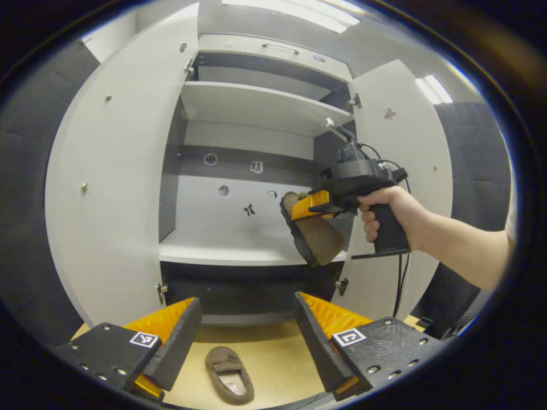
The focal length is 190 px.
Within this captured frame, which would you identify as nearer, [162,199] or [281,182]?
[162,199]

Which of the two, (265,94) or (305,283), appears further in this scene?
(305,283)

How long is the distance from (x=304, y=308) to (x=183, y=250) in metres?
0.363

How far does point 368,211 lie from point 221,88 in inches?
18.39

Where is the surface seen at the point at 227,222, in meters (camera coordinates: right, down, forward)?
(-0.166, 0.072, 0.638)

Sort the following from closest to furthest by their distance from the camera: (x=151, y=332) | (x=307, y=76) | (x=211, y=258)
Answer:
(x=151, y=332), (x=211, y=258), (x=307, y=76)

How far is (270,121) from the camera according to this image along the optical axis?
574 millimetres

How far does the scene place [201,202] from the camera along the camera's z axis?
60.7 cm

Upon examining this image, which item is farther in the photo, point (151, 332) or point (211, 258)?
point (211, 258)

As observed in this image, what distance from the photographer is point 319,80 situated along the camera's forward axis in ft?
1.646

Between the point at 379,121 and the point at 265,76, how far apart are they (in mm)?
433

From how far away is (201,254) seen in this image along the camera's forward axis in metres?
0.377

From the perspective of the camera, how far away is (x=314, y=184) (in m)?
0.703

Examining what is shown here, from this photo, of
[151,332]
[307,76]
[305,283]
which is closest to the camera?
[151,332]

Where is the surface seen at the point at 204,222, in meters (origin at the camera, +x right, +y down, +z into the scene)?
(-0.245, 0.072, 0.616)

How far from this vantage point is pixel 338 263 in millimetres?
510

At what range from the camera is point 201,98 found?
0.415 meters

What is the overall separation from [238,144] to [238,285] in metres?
0.578

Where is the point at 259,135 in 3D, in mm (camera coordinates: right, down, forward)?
(-44, -297, 637)

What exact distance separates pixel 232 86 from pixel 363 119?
1.256 feet

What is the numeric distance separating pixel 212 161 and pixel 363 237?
1.829 ft

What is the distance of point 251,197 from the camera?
652 millimetres

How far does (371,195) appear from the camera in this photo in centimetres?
23.1
